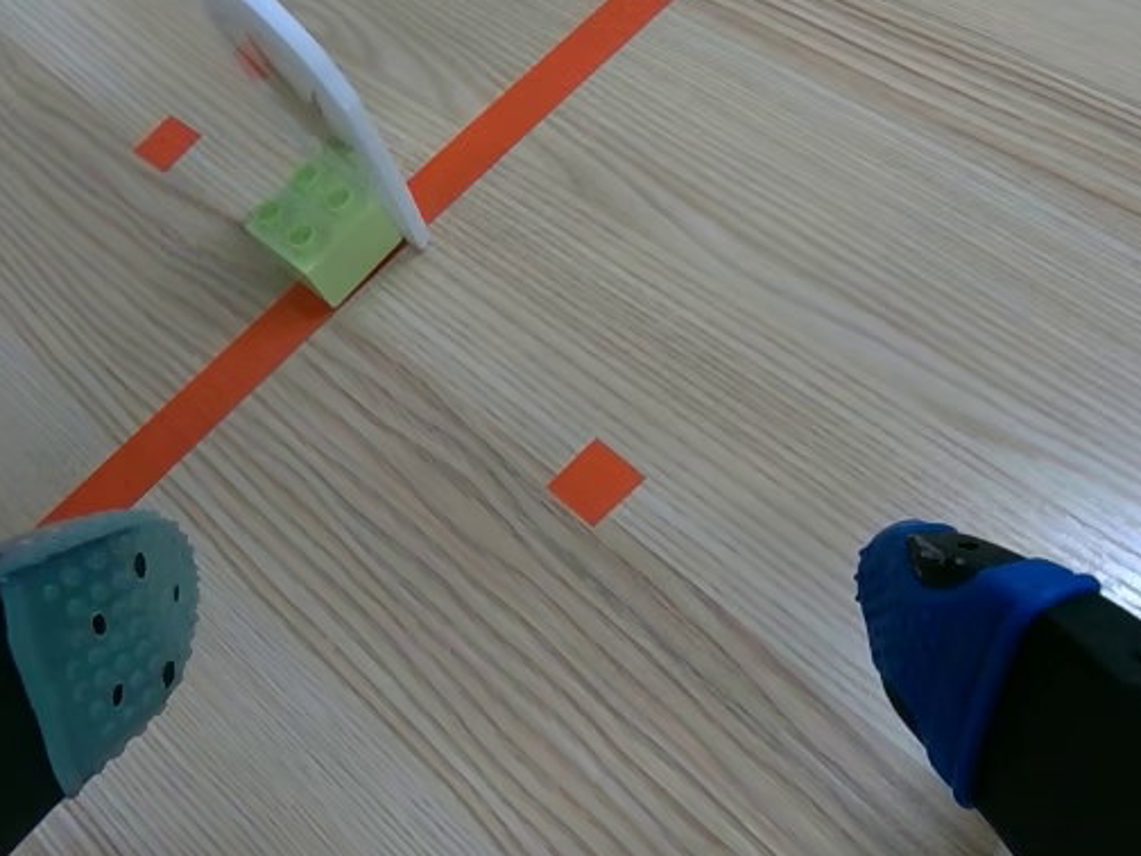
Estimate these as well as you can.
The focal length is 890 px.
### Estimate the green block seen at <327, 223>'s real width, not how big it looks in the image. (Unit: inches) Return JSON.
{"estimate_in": 1.4}

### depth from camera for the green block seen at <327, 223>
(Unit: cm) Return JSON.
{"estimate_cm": 26.5}

